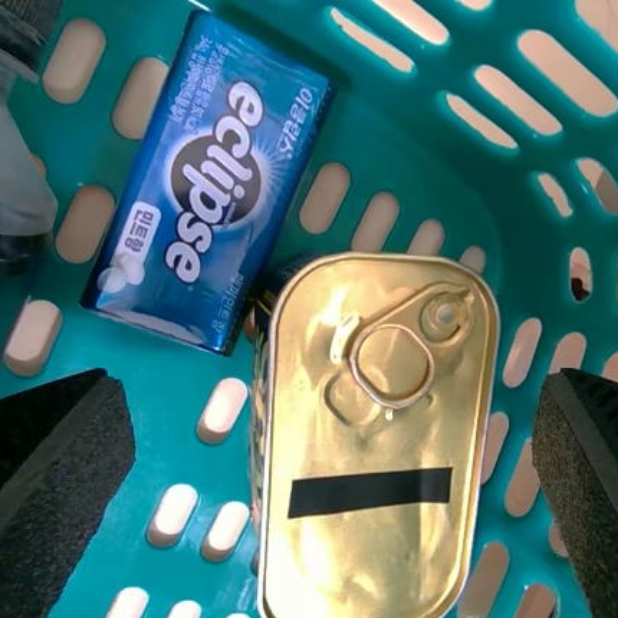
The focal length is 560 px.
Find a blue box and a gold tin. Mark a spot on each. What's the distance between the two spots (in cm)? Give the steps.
Blue box: at (239, 111), depth ≈ 13.2 cm
Gold tin: at (377, 362), depth ≈ 13.2 cm
Offset in the image plane ≈ 6.8 cm
Depth offset = 13.2 - 13.2 = 0.0 cm
Distance = √(offset in the image plane² + depth offset²) = √(6.8² + 0.0²) = 6.8 cm
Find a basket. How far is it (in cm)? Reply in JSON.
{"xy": [418, 130], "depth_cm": 16.2}
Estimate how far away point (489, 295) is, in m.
0.14
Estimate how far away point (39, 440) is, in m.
0.09
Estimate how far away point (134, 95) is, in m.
0.14
